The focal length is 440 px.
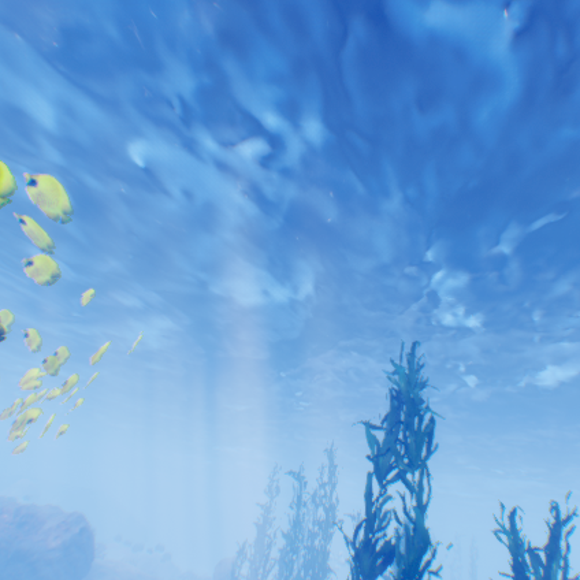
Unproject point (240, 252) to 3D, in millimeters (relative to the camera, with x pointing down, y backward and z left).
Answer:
(-1347, -16420, 1765)

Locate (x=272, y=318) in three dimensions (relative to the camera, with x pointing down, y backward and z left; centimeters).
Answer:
(133, -2033, 71)

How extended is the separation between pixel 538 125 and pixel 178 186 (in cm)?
1012

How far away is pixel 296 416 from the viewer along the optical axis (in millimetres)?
33627

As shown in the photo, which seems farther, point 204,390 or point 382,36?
point 204,390

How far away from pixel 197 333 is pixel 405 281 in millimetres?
12312

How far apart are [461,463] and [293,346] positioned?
77.0ft

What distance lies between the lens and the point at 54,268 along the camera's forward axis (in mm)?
7443

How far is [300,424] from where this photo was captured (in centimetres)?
3545

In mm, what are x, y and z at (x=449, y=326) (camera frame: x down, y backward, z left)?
(1530, -17635, -6676)

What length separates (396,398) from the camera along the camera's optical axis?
907 centimetres

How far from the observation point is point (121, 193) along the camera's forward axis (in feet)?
49.4

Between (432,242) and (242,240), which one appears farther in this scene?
(242,240)

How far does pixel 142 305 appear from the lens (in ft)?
72.5

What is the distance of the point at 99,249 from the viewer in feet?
60.4

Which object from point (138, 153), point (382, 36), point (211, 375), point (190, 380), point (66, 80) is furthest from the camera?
point (190, 380)

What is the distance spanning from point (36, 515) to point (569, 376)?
2579 centimetres

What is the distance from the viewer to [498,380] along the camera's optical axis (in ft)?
69.0

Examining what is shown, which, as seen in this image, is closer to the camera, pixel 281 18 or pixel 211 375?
pixel 281 18

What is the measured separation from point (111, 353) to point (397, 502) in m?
51.8

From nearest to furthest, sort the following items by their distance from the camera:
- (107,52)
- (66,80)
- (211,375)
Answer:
(107,52) < (66,80) < (211,375)

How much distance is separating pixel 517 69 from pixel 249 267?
11.0 m

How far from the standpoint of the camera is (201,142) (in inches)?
488
